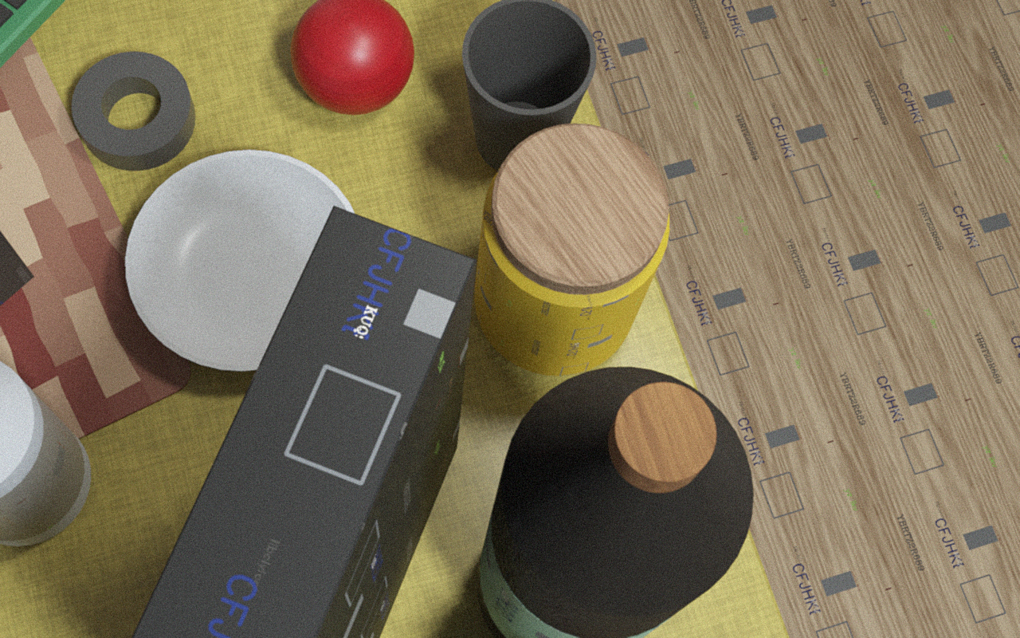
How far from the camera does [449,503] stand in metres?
0.713

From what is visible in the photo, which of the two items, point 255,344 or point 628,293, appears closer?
point 628,293

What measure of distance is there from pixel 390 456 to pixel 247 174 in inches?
13.36

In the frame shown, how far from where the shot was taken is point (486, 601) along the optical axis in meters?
0.648

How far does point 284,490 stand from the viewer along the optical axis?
0.439m

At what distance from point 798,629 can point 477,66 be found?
1104 millimetres

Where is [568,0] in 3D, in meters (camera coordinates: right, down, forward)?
(0.080, -0.435, 1.903)

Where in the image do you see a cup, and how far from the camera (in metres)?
(524, 72), 0.759 metres

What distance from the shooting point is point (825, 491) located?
5.580 feet

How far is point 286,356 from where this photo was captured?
0.453 m

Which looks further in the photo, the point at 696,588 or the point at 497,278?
the point at 497,278

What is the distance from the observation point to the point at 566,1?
6.240ft

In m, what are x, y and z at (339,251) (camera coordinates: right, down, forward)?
(-0.057, -0.023, 0.466)

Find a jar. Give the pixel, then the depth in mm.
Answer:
[569, 247], 617 mm

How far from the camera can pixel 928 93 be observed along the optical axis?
6.199ft

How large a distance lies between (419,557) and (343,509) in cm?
27.2

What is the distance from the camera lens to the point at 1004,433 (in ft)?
5.705

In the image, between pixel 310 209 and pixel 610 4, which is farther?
pixel 610 4

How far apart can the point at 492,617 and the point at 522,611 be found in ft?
0.332
